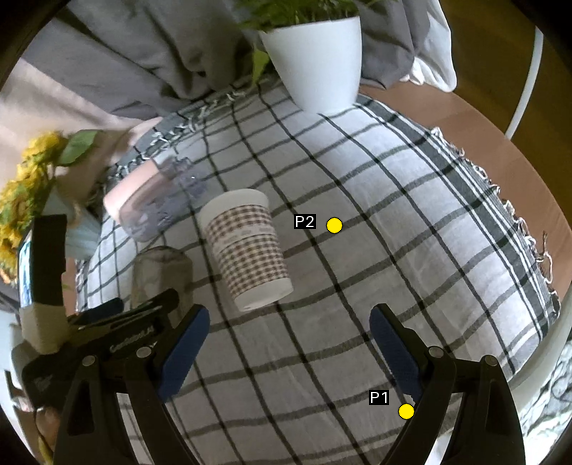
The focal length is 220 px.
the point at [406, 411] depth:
0.136m.
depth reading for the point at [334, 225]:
0.219m.
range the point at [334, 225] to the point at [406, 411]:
0.197m.
